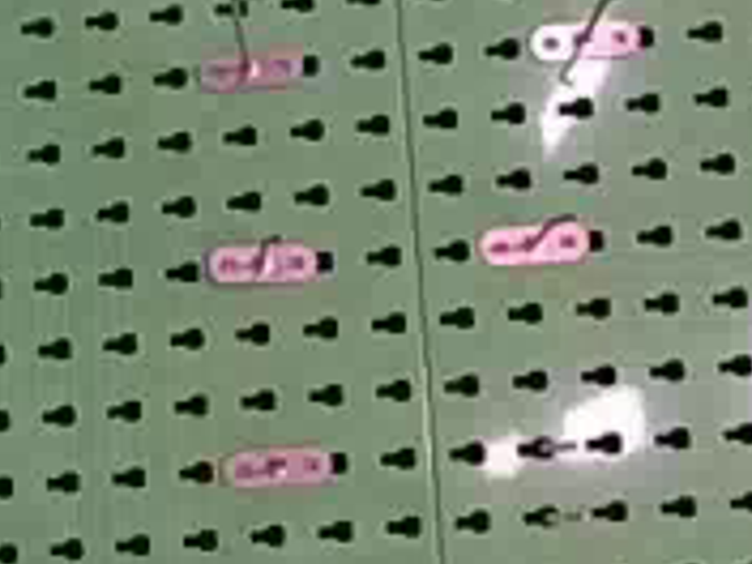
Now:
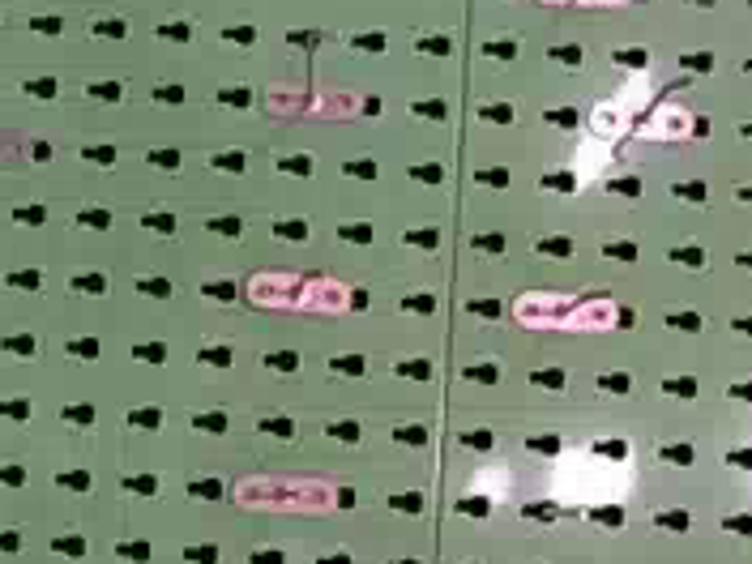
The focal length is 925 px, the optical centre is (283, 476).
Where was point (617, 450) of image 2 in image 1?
[606, 377]
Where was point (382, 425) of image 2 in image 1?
[365, 384]
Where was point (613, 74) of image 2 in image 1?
out of view
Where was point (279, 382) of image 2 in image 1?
[256, 356]
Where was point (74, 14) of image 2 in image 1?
[1, 19]
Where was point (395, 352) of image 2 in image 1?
[368, 309]
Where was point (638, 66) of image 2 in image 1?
out of view
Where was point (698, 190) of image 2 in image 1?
[652, 101]
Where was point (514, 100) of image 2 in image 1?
[453, 39]
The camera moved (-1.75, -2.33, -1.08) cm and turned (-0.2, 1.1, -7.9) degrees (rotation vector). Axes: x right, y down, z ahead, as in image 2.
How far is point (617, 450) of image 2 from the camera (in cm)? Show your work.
In image 1: (606, 377)
Lens distortion: small
Without the rotation = (606, 377) rotated by (0.2, -1.1, 7.9) degrees = (597, 418)
Shift in y = 418 - 450 = -32 px
Pixels from centre = 418 - 476 = -58 px
Depth = (focal length * move down - pixels from centre * move ahead) / shift = (925 * (-2.33) - (-58) * (-1.08)) / (-32) = (-2155.25 - 62.64) / (-32) = -2217.89 / (-32) = 69.3 cm
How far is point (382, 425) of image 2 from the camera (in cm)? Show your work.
In image 1: (365, 384)
Lens distortion: small
Without the rotation = (365, 384) rotated by (0.2, -1.1, 7.9) degrees = (359, 392)
Shift in y = 392 - 425 = -33 px
Pixels from centre = 392 - 476 = -84 px
Depth = (focal length * move down - pixels from centre * move ahead) / shift = (925 * (-2.33) - (-84) * (-1.08)) / (-33) = (-2155.25 - 90.72) / (-33) = -2245.97 / (-33) = 68.1 cm
